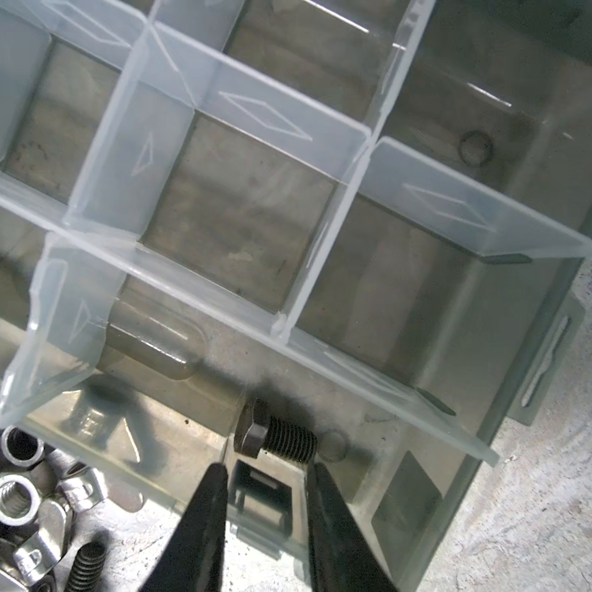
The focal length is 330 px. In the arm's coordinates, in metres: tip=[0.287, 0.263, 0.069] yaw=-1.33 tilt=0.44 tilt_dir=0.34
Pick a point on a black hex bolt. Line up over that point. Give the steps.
Black hex bolt: pixel (288, 440)
Going straight down, the gripper lands at: (264, 423)
Error right in the image: about 0.010 m
Error up in the image: about -0.010 m
Image right, in the arm's axes = (cos(yaw), sin(yaw)) = (cos(-1.33), sin(-1.33)) = (0.238, -0.971)
Image up, in the arm's axes = (-sin(yaw), cos(yaw)) = (0.971, 0.238)
Move = error right * image right + error up * image up = 0.010 * (0.238, -0.971) + (-0.010) * (0.971, 0.238) = (-0.007, -0.012) m
New position = tip + move = (0.287, 0.263) + (-0.007, -0.012) = (0.280, 0.251) m
Length of the move = sqrt((-0.007)^2 + (-0.012)^2) = 0.014 m
Lined up before the move (within 0.02 m)? 0.014 < 0.02, so yes
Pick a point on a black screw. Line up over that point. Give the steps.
Black screw: pixel (91, 553)
Going straight down, the gripper lands at: (264, 423)
Error right in the image: about -0.081 m
Error up in the image: about -0.066 m
Image right, in the arm's axes = (cos(yaw), sin(yaw)) = (cos(-1.33), sin(-1.33)) = (0.238, -0.971)
Image up, in the arm's axes = (-sin(yaw), cos(yaw)) = (0.971, 0.238)
Move = error right * image right + error up * image up = -0.081 * (0.238, -0.971) + (-0.066) * (0.971, 0.238) = (-0.083, 0.063) m
New position = tip + move = (0.287, 0.263) + (-0.083, 0.063) = (0.204, 0.326) m
Length of the move = sqrt((-0.083)^2 + 0.063^2) = 0.104 m
Lined up before the move (within 0.02 m)? 0.104 >= 0.02, so no
